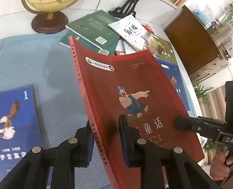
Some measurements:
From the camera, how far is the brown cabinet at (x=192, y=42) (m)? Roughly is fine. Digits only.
0.58
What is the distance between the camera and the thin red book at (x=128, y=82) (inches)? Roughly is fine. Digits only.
7
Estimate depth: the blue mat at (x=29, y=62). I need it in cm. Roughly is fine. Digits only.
25
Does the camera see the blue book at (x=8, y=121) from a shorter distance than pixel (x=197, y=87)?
Yes
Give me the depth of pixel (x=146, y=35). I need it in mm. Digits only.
480
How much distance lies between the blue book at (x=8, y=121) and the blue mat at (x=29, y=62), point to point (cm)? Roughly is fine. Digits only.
16
